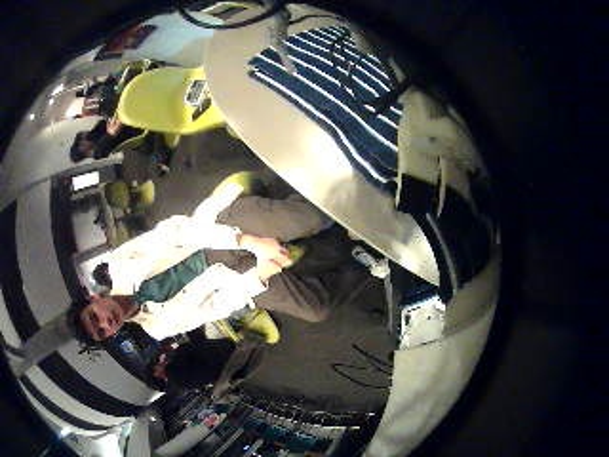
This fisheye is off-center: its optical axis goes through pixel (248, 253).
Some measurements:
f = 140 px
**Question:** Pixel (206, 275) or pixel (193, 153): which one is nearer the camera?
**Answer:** pixel (206, 275)

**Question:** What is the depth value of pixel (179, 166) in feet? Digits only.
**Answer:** 4.5

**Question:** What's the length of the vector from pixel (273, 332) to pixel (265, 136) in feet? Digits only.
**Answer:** 4.9

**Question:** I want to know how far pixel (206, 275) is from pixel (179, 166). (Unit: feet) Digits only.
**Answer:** 4.9

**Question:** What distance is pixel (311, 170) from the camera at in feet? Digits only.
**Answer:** 0.5

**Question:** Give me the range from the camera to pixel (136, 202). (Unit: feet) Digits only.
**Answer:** 6.4

